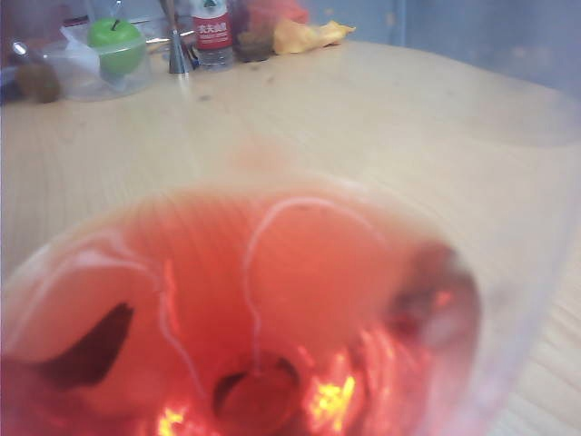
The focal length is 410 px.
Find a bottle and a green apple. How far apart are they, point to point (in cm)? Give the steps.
Bottle: at (212, 27), depth ≈ 70.3 cm
Green apple: at (107, 32), depth ≈ 62.3 cm
Difference in the image plane ≈ 14.9 cm
Depth difference = 70.3 − 62.3 = 8.0 cm
Straight-line distance = √(difference in the image plane² + depth difference²) = √(14.9² + 8.0²) = 16.9 cm
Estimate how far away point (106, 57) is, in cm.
62.9
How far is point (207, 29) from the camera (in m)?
0.703
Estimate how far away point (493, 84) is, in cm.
58.8
